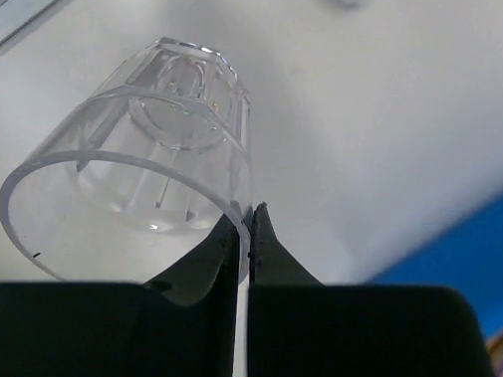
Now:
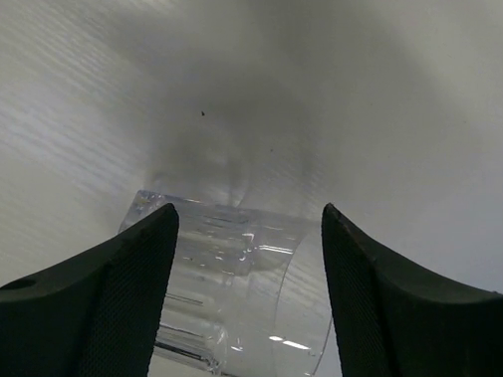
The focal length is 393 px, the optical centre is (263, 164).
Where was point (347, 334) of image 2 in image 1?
on the gripper
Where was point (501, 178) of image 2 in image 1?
out of view
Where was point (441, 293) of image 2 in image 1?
on the gripper
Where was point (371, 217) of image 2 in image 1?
[435, 65]
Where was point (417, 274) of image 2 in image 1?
on the gripper
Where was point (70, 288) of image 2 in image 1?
on the gripper
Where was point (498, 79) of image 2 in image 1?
out of view
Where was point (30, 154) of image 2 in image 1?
out of view
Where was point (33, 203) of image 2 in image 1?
out of view
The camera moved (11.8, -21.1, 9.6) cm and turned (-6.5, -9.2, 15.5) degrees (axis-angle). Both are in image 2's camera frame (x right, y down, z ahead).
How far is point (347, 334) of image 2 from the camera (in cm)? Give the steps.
Same point in image 1: it moves with the camera, so can't triangulate
Depth by eye ~ 9.9 cm
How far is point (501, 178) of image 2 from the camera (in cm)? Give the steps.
Same point in image 1: out of view, so can't triangulate
Depth by eye ~ 22.6 cm
